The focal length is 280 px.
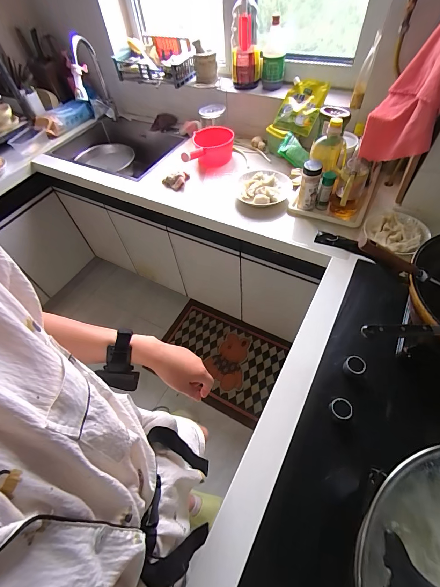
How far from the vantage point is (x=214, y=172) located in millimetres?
1185

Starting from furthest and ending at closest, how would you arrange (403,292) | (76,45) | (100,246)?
(100,246) > (76,45) > (403,292)

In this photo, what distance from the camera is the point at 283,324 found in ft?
4.383

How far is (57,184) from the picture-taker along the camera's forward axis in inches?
57.95

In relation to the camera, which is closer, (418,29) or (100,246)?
(418,29)

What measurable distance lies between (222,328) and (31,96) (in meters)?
1.590

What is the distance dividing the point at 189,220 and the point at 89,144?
99.5 cm

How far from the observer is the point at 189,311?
1.762 m

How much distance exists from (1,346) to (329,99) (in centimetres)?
139.7

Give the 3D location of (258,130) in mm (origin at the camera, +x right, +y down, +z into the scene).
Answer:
(182, -761, 1303)

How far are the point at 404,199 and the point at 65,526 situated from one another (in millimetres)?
1062

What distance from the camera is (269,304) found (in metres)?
1.281

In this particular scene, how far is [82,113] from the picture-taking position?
1.577m

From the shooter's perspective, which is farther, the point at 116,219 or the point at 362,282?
the point at 116,219

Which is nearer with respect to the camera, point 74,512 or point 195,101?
point 74,512

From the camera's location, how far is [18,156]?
143.3cm

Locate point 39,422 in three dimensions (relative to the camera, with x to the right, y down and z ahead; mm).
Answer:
(-133, 95, 205)

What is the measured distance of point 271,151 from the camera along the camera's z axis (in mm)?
1206

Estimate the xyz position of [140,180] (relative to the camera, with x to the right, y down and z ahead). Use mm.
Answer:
(-343, -488, 1209)

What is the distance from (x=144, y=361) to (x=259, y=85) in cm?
131.6

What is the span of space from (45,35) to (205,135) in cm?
104.3

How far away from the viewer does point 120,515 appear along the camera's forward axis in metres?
0.279

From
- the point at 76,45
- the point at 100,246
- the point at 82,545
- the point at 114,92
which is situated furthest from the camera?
the point at 100,246
